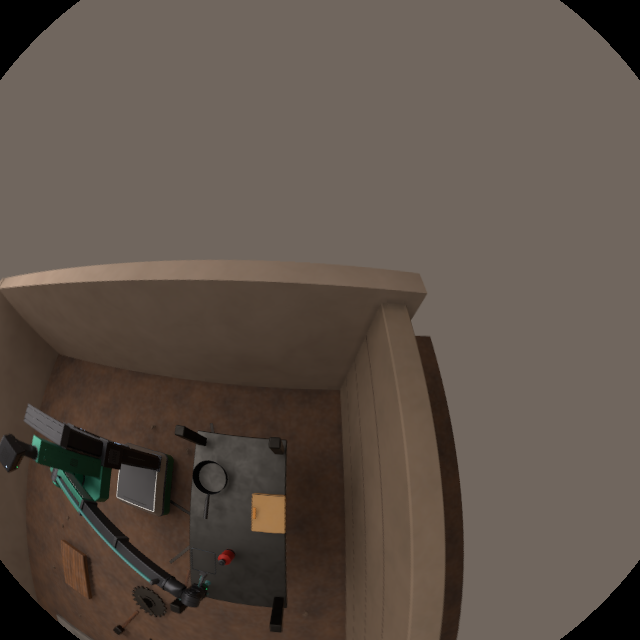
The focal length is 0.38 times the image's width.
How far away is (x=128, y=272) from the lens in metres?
1.042

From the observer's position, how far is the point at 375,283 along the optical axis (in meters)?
1.141

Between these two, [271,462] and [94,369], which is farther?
[94,369]

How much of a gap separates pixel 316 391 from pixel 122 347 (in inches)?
72.36

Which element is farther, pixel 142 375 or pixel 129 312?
pixel 142 375

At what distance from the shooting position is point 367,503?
1.065 meters

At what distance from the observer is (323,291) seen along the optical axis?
1136 millimetres

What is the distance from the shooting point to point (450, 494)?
5.252ft

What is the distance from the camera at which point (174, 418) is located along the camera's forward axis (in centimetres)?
182.1

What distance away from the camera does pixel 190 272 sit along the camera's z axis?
1.073 m

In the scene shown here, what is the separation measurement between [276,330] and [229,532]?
1.165 metres

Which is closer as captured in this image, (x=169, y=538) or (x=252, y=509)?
(x=252, y=509)

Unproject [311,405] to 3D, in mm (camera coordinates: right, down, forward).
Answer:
(-77, 772, 2082)

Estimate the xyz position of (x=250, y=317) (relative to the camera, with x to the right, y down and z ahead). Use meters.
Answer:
(-0.383, -0.014, 1.291)

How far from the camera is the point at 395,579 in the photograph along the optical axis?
0.537 meters

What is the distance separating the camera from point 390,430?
3.084 feet

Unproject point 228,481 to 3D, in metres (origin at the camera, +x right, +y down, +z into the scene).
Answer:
(-0.462, 0.816, 0.967)

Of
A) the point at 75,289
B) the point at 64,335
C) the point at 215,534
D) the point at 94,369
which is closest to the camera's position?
the point at 215,534

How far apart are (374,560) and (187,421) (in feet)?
6.067

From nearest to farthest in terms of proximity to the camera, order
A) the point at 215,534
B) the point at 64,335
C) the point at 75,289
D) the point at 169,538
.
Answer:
the point at 215,534, the point at 75,289, the point at 169,538, the point at 64,335

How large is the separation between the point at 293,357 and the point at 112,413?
206.4cm

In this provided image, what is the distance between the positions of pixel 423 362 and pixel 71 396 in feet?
13.656

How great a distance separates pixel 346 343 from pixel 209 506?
49.35 inches
